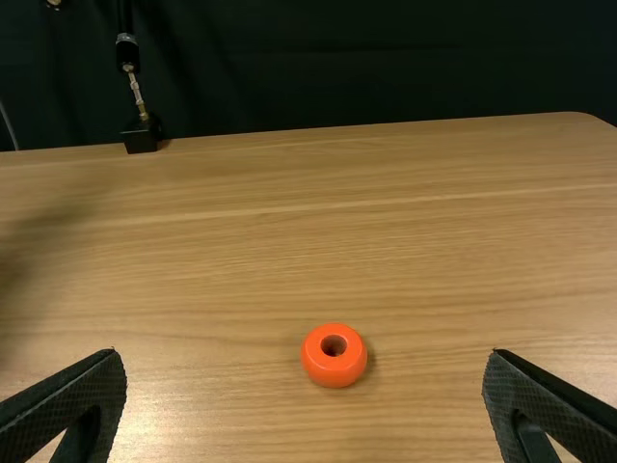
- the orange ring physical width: 42 millimetres
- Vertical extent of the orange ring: 21 millimetres
